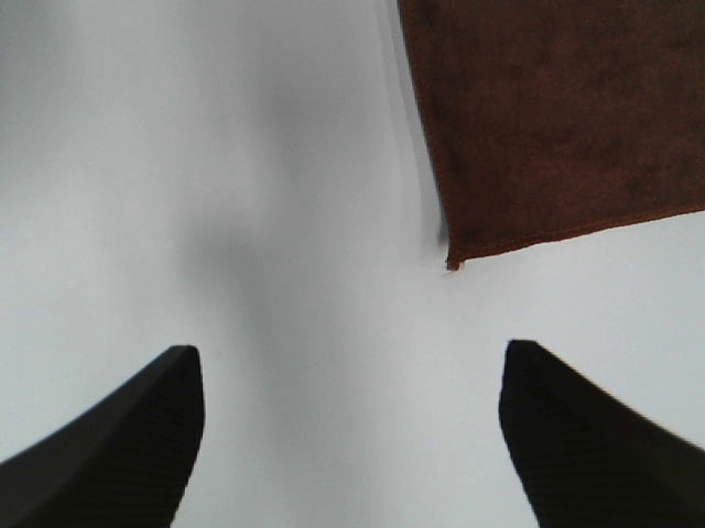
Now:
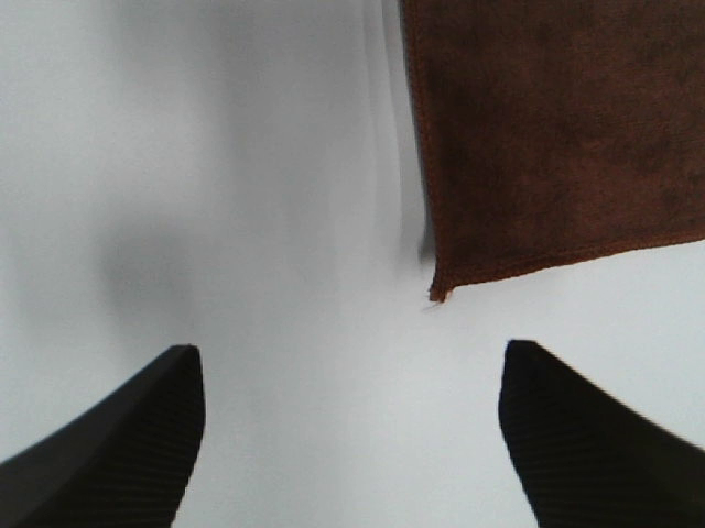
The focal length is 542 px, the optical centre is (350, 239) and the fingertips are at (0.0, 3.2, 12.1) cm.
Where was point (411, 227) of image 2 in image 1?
[429, 218]
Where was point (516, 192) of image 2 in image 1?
[507, 187]
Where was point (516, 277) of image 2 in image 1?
[513, 251]
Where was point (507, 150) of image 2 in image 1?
[496, 156]
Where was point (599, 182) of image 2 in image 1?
[572, 176]
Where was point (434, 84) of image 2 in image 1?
[437, 112]
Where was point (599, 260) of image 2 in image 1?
[582, 237]
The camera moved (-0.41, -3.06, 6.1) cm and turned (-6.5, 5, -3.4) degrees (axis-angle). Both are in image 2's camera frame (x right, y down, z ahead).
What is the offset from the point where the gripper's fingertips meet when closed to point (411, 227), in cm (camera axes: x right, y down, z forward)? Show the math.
In image 1: (429, 218)
Lens distortion: small
With the camera's turn undone = (429, 218) rotated by (6.5, -5, 3.4) degrees = (385, 160)
Parallax in y = 160 - 227 = -67 px
Pixels from centre = 160 - 239 = -79 px
Depth = (focal length * move down - pixels from centre * move ahead) / parallax = (542 * (-3.06) - (-79) * 6.1) / (-67) = (-1658.52 - (-481.9)) / (-67) = -1176.62 / (-67) = 17.6 cm
Right of the camera = (x - centre x) * depth / focal length = (411 - 350) * 17.6 / 542 = 2.0 cm
Down from the camera = (y - centre y) * depth / focal length = (227 - 239) * 17.6 / 542 = -0.4 cm
Offset = (right, down, depth) - fingertips = (2.0, -0.4, 17.6) - (0.0, 3.2, 12.1) = (2.0, -3.6, 5.5) cm
Between the fingers? no
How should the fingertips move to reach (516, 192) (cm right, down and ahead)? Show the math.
In image 1: (507, 187)
Lens distortion: small
With the camera's turn undone = (507, 187) rotated by (6.5, -5, 3.4) degrees = (464, 134)
Parallax in y = 134 - 192 = -58 px
Pixels from centre = 134 - 239 = -105 px
Depth = (focal length * move down - pixels from centre * move ahead) / parallax = (542 * (-3.06) - (-105) * 6.1) / (-58) = (-1658.52 - (-640.5)) / (-58) = -1018.02 / (-58) = 17.6 cm
Right of the camera = (x - centre x) * depth / focal length = (516 - 350) * 17.6 / 542 = 5.4 cm
Down from the camera = (y - centre y) * depth / focal length = (192 - 239) * 17.6 / 542 = -1.5 cm
Offset = (right, down, depth) - fingertips = (5.4, -1.5, 17.6) - (0.0, 3.2, 12.1) = (5.4, -4.7, 5.5) cm
Between the fingers? no
